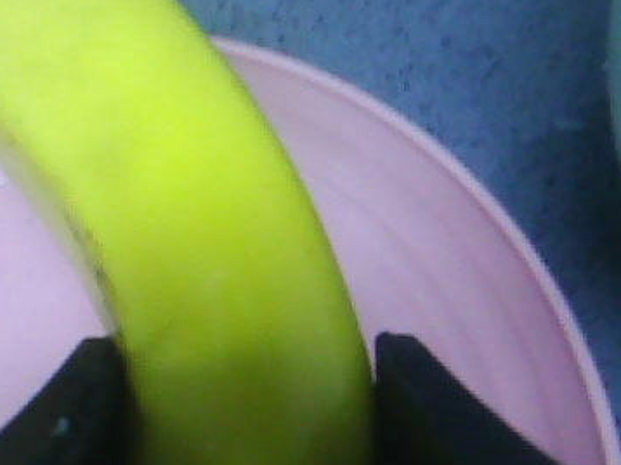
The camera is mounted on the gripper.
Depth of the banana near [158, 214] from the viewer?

The banana near [158, 214] sits about 10.1 centimetres away.

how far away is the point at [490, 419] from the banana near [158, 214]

~4.4 centimetres

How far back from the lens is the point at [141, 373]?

Approximately 10.2 centimetres.

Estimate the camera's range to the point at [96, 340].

11.3 centimetres, roughly.

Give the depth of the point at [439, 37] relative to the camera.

About 24.8 centimetres.

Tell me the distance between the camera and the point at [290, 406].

Its depth is about 9.8 centimetres.

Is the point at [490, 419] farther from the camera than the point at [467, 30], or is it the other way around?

The point at [467, 30], by depth.

